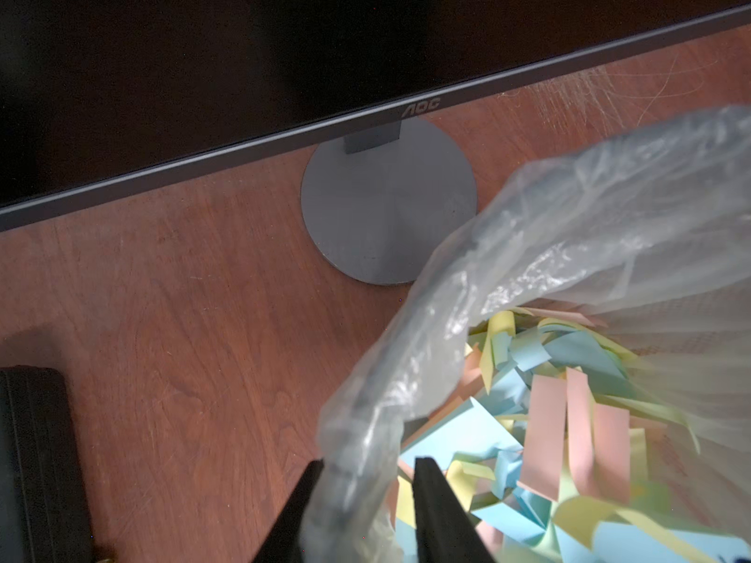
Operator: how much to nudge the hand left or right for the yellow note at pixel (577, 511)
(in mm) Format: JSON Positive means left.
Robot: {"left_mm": -107}
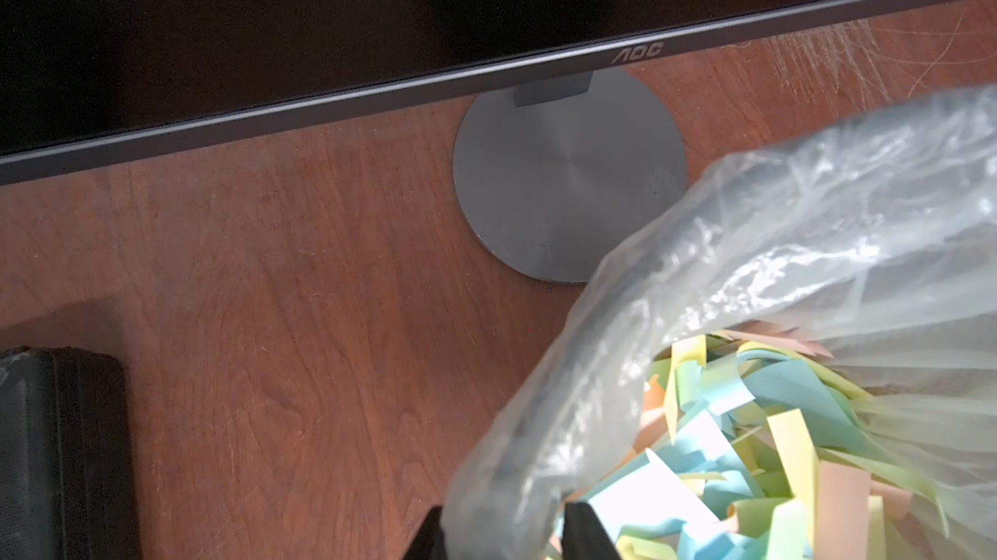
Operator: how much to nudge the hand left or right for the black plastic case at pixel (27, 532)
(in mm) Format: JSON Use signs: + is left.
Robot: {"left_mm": 277}
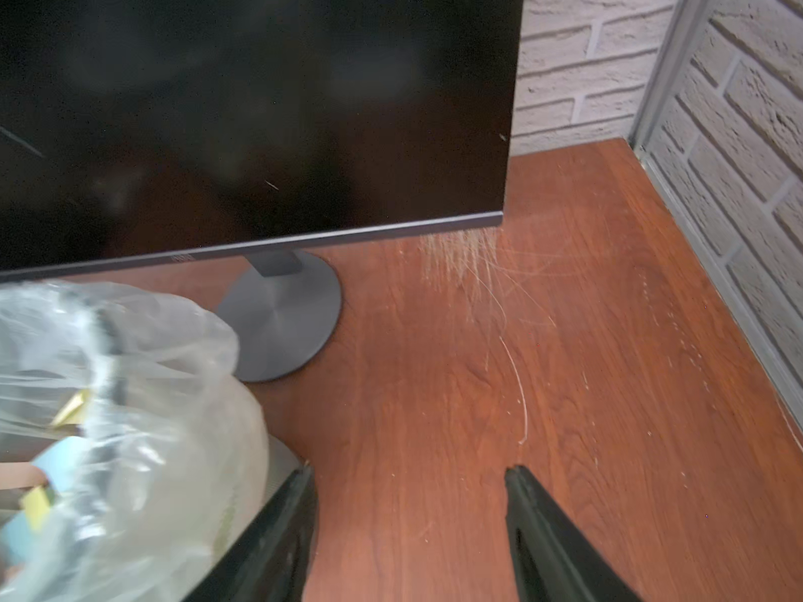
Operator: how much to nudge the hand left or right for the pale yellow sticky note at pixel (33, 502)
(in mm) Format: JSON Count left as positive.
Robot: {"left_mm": 280}
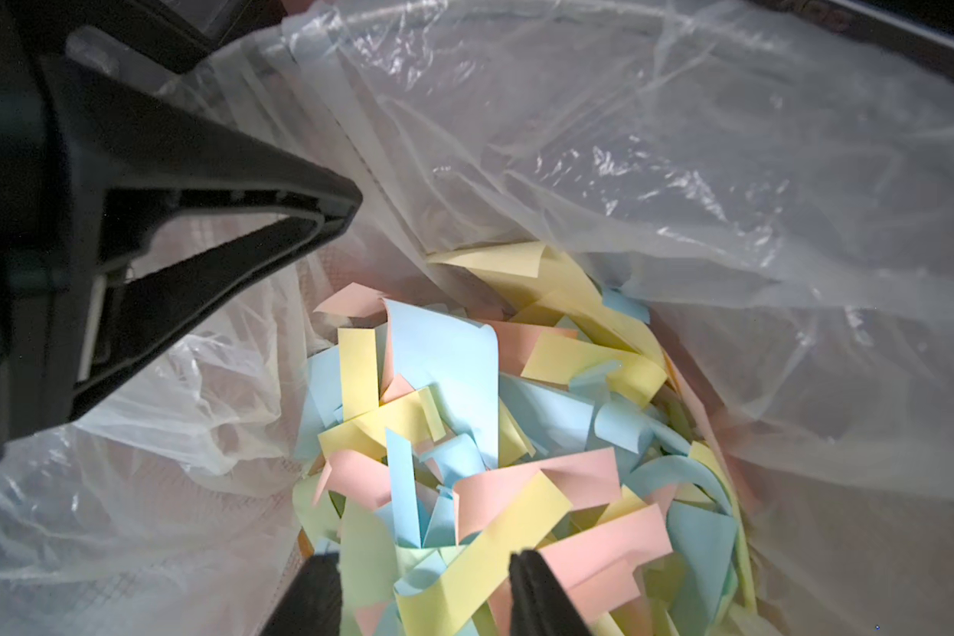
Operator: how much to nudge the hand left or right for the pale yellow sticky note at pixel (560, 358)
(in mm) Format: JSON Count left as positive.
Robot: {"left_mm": -48}
